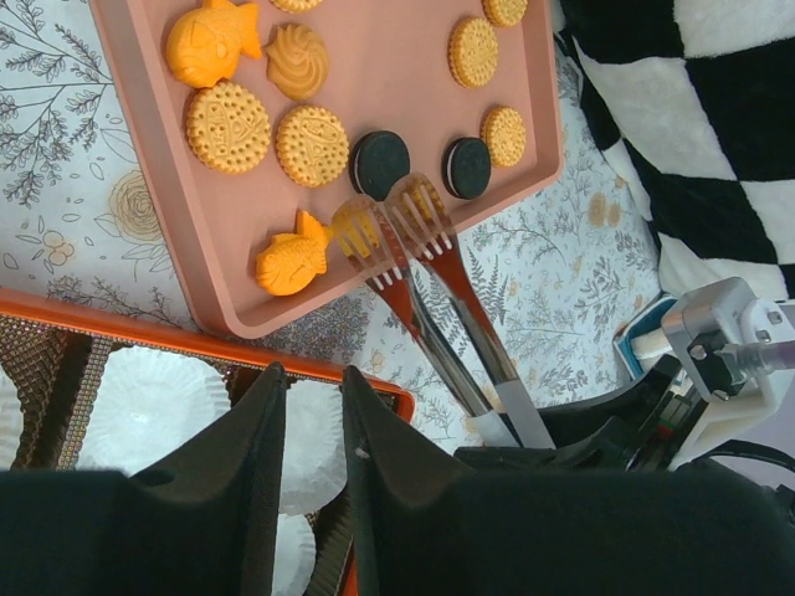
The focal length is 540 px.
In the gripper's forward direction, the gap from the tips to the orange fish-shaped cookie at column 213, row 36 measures 196 mm.
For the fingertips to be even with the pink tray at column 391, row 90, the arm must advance 265 mm.
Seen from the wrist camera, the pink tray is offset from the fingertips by 49 mm to the right.
